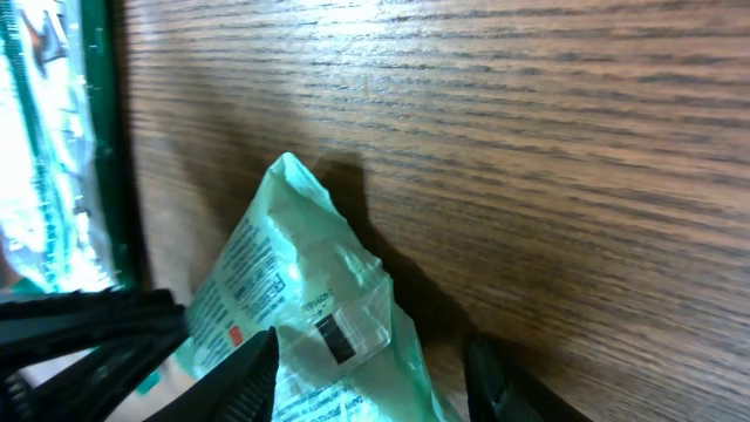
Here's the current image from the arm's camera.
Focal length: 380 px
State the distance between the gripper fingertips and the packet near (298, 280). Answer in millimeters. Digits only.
25
